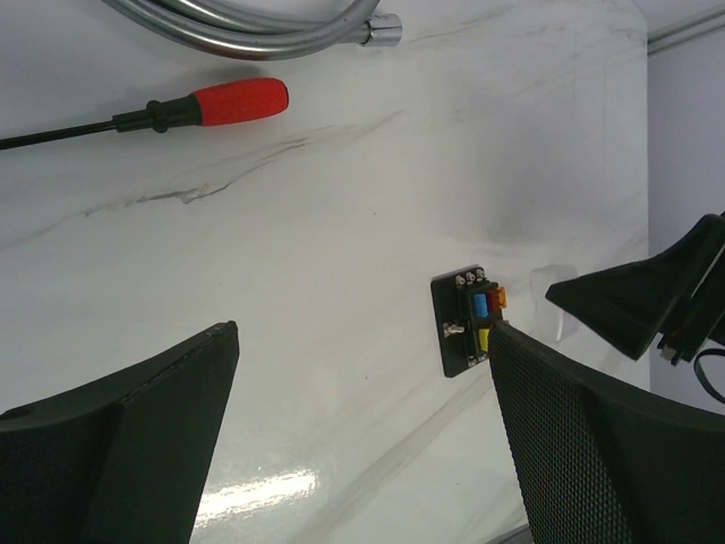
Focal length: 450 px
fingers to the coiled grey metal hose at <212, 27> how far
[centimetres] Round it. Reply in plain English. Straight-line range from the fingertips to the coiled grey metal hose at <212, 27>: 19 centimetres.
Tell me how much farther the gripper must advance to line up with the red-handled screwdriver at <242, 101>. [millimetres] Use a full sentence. Counting only the direction the gripper points, the red-handled screwdriver at <242, 101> is ahead of the jaw tips by 152 millimetres.
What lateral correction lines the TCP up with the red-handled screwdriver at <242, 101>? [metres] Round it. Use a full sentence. To be in line with the red-handled screwdriver at <242, 101>, the fingertips should slide 0.06 metres to the left.
